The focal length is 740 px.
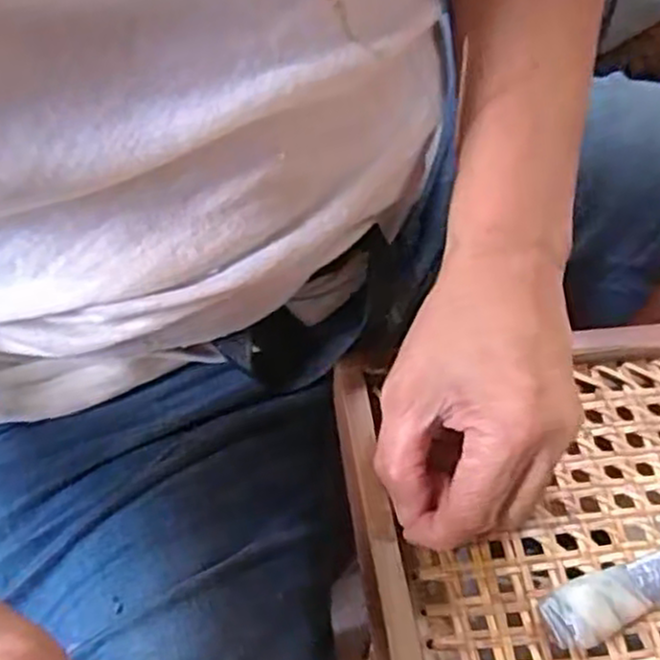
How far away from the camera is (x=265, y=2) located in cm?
25.9

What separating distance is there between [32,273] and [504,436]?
18.3 cm

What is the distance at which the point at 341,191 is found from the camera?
0.298 metres

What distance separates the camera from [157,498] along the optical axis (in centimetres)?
34.1

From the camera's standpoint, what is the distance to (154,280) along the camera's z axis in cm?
27.1

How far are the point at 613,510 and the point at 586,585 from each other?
0.051 meters

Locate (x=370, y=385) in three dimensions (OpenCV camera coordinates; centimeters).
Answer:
(2.0, 3.2, 37.7)

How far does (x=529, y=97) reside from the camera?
0.327 m

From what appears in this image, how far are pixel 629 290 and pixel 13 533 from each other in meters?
0.379

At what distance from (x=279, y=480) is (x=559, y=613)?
152 millimetres

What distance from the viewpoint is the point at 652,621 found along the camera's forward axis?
31.3 centimetres

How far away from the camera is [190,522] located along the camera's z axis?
1.114ft

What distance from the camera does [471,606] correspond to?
0.313m

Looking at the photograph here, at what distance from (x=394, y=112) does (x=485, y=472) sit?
0.143 m

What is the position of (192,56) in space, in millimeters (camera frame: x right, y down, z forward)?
(-43, -81, 250)

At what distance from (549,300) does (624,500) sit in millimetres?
110

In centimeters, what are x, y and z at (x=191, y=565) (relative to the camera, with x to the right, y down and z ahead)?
(-6.5, 11.1, 32.8)

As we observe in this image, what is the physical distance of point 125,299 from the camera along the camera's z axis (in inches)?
10.65
